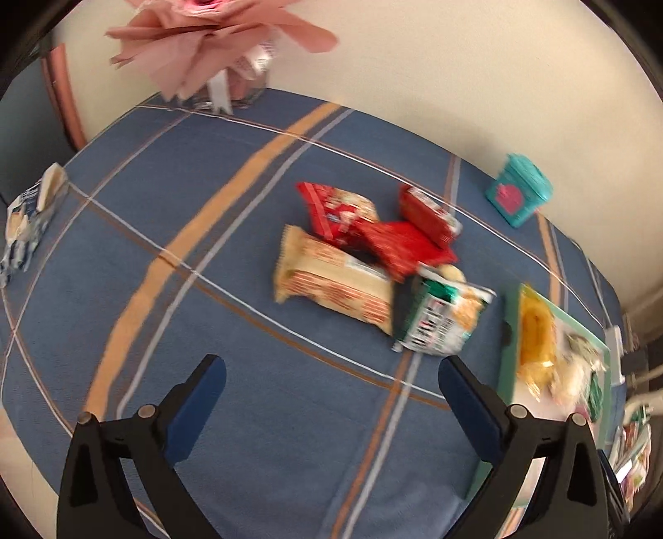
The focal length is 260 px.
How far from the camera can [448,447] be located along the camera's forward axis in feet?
0.55

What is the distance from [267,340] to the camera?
0.19 meters

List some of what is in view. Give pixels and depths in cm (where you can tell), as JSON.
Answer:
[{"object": "beige packet", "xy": [331, 286], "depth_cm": 17.8}, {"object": "blue-and-white packet", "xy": [29, 219]}, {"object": "green-and-white packet", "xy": [443, 319], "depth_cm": 17.9}]

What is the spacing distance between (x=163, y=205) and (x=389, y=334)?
265 millimetres

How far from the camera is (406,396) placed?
0.19m

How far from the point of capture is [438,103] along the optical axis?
1.005 feet

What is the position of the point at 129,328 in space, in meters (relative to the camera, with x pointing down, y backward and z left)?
(0.038, -0.168, 0.174)

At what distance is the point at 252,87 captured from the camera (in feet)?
1.06

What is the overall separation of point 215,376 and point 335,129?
14.17 inches

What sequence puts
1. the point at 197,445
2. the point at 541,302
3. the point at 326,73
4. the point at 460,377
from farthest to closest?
the point at 326,73 → the point at 541,302 → the point at 197,445 → the point at 460,377

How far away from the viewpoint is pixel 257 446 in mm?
152

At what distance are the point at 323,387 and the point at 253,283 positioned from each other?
0.333 ft

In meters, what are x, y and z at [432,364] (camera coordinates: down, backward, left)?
(0.069, -0.201, -0.089)

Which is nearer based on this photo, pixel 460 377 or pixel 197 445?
pixel 460 377

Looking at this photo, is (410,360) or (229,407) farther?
(410,360)

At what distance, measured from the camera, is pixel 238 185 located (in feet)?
0.82

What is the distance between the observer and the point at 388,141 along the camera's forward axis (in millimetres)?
333

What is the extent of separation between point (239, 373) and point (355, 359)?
0.09 m
